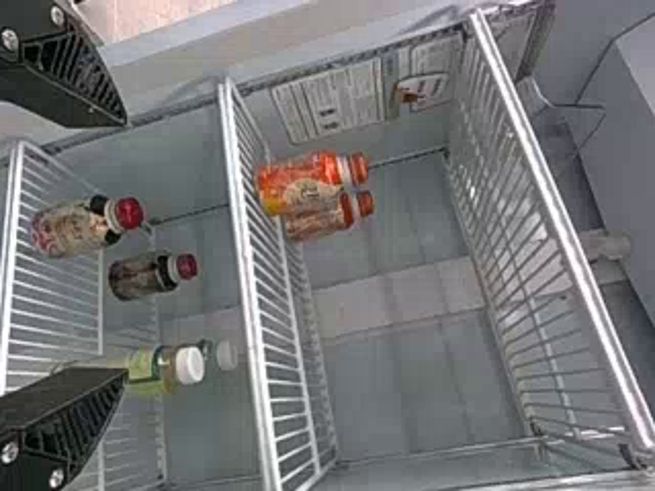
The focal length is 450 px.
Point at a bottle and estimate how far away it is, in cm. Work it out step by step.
Position in the image: (78, 228)
Edges: (31, 238), (142, 211)
Size in the image = sqrt((142 - 31)^2 + (238 - 211)^2) = 114 px
Actual size ≈ 13.9 cm
Depth = focal length * actual size / size in the image = 450 * 13.9 / 114 = 54.9 cm
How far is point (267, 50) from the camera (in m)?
0.503
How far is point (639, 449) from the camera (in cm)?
31.8
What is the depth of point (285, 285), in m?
0.579
